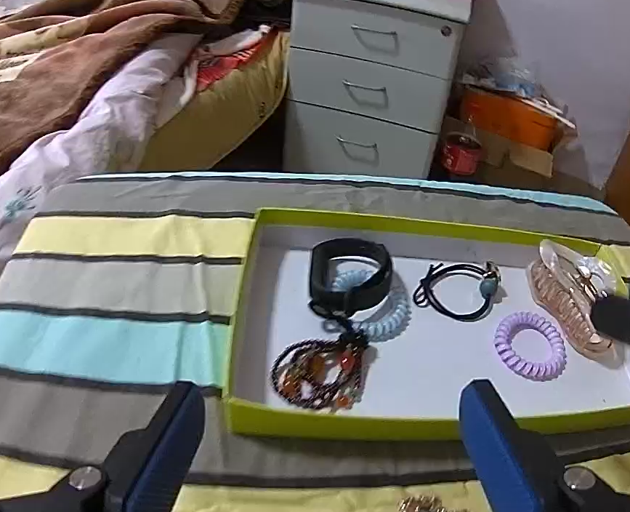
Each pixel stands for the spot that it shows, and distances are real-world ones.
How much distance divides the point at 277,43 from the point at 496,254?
34.61 inches

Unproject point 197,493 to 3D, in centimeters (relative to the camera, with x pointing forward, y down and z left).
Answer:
(19.0, 11.4, 5.8)

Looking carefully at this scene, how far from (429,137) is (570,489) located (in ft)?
3.385

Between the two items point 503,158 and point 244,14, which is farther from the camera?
point 503,158

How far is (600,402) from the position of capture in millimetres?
241

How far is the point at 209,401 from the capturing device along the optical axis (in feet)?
0.746

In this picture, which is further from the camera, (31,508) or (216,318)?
(216,318)

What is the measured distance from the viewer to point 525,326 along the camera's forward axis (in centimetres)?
28.3

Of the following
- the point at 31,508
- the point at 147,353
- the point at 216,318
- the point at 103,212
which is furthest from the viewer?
the point at 103,212

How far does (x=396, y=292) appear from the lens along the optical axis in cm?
29.1

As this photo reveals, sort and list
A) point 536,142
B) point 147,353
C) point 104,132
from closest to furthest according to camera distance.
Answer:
point 147,353 → point 104,132 → point 536,142

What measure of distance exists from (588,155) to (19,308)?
1582 millimetres

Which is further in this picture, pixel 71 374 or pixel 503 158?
pixel 503 158

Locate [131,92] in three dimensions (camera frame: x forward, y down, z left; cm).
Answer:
(61.5, -25.3, 28.2)

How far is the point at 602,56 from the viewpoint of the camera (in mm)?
1084

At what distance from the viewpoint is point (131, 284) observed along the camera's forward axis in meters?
0.285

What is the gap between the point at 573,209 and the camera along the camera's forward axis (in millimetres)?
410

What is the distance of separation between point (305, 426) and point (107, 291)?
165 mm

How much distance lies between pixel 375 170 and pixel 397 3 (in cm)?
43.2

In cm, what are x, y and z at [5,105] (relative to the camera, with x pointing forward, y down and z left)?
(62.5, -27.1, 55.4)

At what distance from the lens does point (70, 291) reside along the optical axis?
275 mm

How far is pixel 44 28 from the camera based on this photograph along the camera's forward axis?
0.848 m

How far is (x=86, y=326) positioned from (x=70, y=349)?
19 mm
